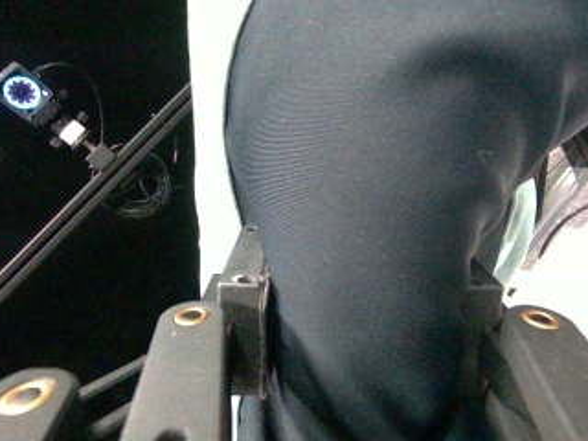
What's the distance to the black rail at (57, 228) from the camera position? Roughly 78.4cm.
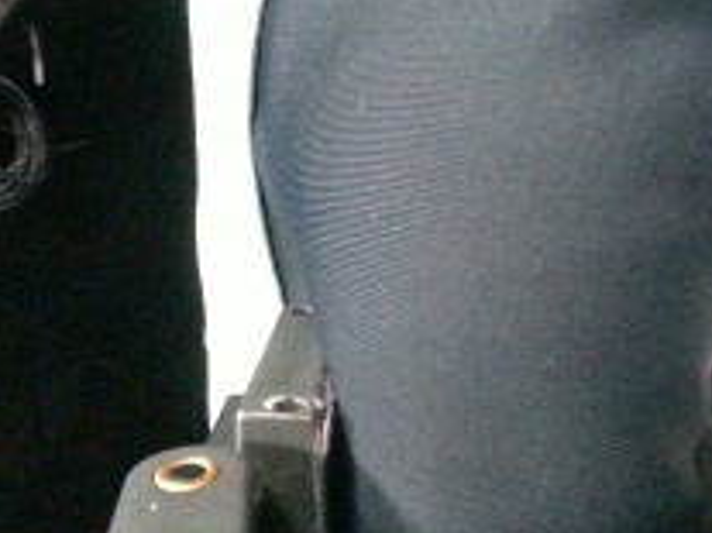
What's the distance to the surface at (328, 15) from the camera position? Roughly 7.3cm.
